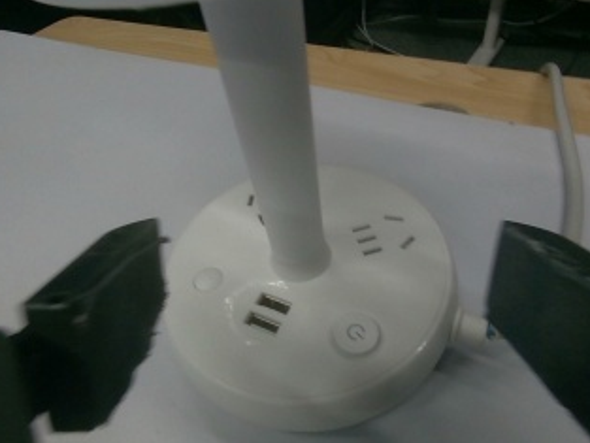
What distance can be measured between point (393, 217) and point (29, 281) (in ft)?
0.63

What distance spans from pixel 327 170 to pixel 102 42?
41.7 cm

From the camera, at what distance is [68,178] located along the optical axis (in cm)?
27.5

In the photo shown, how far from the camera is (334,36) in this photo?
5.328 feet

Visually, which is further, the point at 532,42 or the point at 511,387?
the point at 532,42

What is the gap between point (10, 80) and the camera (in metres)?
0.40

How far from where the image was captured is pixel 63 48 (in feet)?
1.43

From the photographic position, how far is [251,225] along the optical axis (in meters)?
0.18

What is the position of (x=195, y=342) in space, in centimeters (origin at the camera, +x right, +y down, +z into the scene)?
(-3.6, 4.4, 14.8)

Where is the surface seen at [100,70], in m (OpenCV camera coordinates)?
(-0.185, -0.144, 0.384)

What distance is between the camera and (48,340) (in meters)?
0.06

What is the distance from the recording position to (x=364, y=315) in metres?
0.14

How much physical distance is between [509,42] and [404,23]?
0.41m

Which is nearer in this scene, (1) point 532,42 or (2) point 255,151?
(2) point 255,151

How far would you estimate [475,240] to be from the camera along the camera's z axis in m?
0.20

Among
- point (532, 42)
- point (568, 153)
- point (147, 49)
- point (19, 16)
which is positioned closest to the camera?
point (568, 153)

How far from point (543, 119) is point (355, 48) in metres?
1.47

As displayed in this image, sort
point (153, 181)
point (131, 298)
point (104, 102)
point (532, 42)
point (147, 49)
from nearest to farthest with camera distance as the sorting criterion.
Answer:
point (131, 298), point (153, 181), point (104, 102), point (147, 49), point (532, 42)

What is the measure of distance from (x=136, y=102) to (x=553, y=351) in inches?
13.22

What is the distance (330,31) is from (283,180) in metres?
1.66

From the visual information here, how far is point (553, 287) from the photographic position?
7.4 cm

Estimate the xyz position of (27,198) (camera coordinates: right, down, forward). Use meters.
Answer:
(-0.178, -0.015, 0.265)

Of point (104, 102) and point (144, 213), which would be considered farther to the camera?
point (104, 102)
